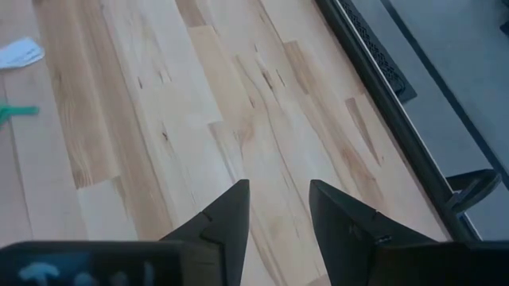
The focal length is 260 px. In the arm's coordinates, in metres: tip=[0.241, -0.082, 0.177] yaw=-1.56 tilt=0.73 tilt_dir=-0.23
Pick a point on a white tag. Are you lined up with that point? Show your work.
White tag: at (20, 54)
Where the gripper would land if lowered vertically: (229, 219)
Offset right in the image ≈ -0.254 m
Offset up in the image ≈ 0.184 m
Image right, in the arm's axes = (cos(yaw), sin(yaw)) = (cos(-1.56), sin(-1.56)) = (0.011, -1.000)
Image up, in the arm's axes = (-sin(yaw), cos(yaw)) = (1.000, 0.011)
Move = offset right × image right + offset up × image up = -0.254 × (0.011, -1.000) + 0.184 × (1.000, 0.011) = (0.181, 0.256) m
Goal = tip + move = (0.241, -0.082) + (0.181, 0.256) = (0.422, 0.174) m
Length of the move = √(0.181² + 0.256²) = 0.314 m
Lined up (within 0.02 m)? 0.314 ≥ 0.02, so no
